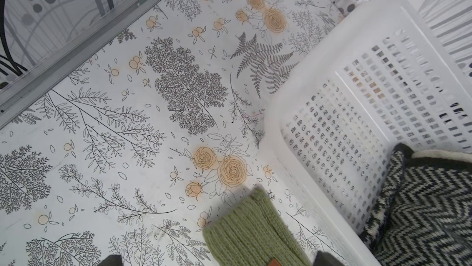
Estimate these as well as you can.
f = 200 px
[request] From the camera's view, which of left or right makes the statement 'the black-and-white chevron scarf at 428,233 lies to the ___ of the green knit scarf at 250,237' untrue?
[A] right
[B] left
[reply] [B] left
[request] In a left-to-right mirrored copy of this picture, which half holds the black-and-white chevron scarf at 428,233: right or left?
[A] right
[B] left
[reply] [B] left
